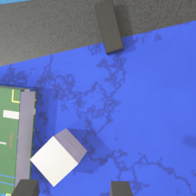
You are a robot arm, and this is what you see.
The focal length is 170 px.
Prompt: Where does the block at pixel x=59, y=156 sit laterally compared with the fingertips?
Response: left: 1.1 inches

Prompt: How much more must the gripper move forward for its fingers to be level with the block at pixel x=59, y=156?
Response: about 3.1 inches

